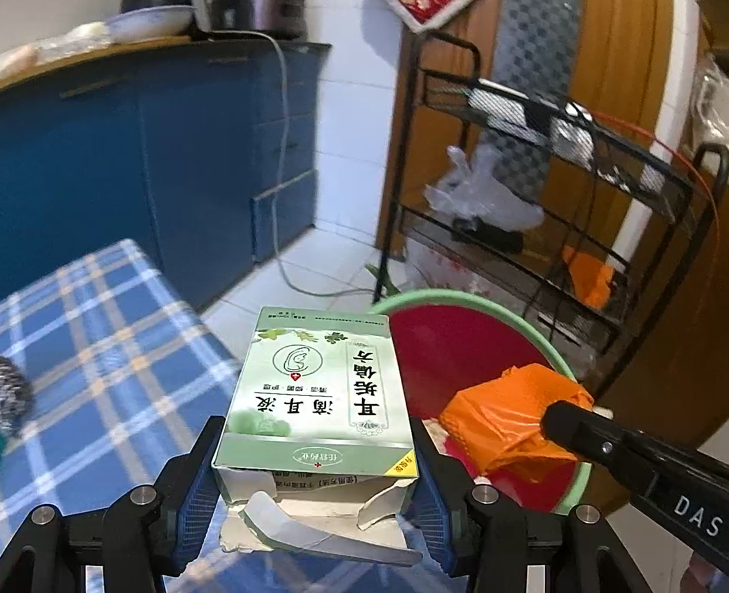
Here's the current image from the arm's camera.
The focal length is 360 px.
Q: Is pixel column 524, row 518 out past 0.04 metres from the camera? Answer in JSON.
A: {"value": true}
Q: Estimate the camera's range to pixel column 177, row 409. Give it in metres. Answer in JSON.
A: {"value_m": 0.204}
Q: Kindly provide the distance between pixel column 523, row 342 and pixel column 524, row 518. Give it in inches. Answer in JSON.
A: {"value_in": 12.0}
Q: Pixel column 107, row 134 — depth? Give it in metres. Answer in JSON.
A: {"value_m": 0.519}
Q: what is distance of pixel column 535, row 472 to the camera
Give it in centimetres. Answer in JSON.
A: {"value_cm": 16.3}
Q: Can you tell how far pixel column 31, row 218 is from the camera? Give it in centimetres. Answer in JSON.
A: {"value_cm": 42.2}
